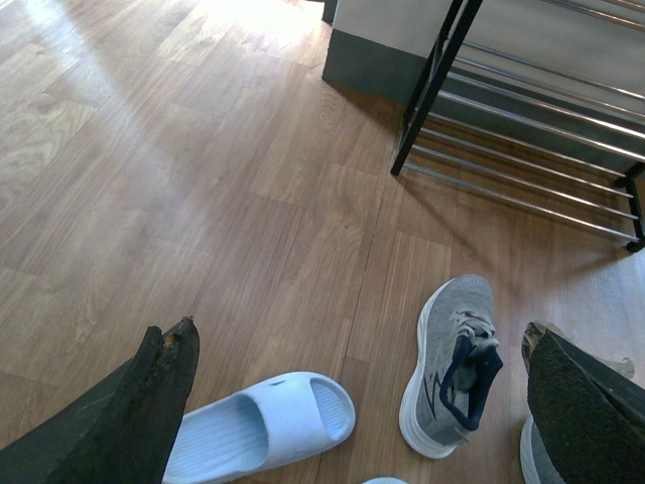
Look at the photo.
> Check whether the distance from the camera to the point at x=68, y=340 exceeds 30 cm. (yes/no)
Yes.
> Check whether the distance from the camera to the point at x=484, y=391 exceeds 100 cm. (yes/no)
No.
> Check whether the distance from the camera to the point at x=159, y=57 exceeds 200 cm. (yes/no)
No.
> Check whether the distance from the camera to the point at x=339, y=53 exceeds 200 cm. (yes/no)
No.
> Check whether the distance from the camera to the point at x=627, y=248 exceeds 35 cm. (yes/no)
Yes.
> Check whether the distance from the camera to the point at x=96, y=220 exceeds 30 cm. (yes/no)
Yes.
